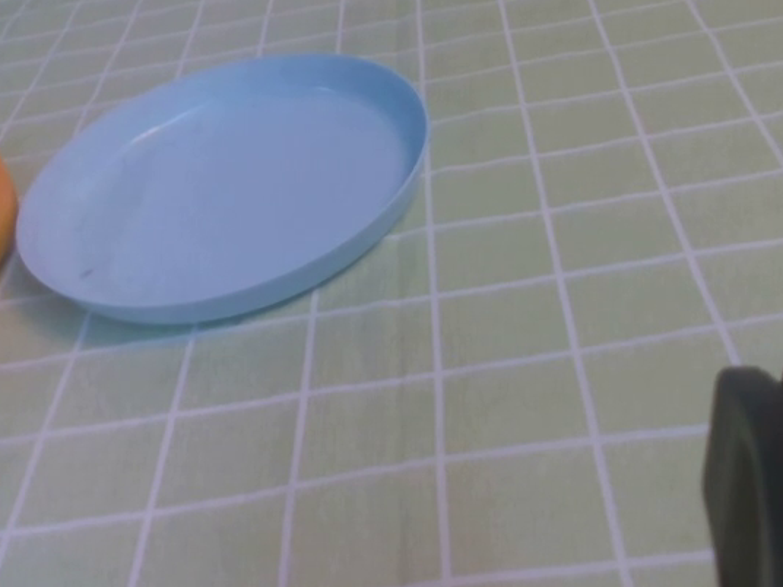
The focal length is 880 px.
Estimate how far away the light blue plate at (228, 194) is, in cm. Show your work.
Physical size ~ 18.0 cm
Edges: (20, 257), (427, 128)
Apparent size = sqrt((427 - 20)**2 + (257 - 128)**2) = 427 px
Distance from the camera = focal length * physical size / apparent size = 880 * 18.0 / 427 = 37.1 cm
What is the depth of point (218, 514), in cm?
27.3
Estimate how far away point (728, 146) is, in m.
0.38
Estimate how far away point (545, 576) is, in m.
0.24
